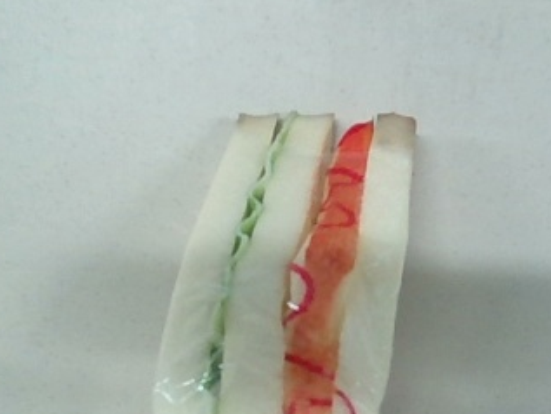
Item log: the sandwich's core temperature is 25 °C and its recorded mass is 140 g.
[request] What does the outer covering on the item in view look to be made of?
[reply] It looks like thin, clear plastic film.
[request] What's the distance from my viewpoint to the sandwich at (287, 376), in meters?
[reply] ~0.128 m
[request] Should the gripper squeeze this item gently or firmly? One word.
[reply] Gently
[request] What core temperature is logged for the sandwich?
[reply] The logged core temperature is 25 °C.
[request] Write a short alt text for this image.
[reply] A wrapped sandwich with green and red-orange fillings on a plain pale surface.
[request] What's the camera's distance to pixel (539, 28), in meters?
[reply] ~0.196 m
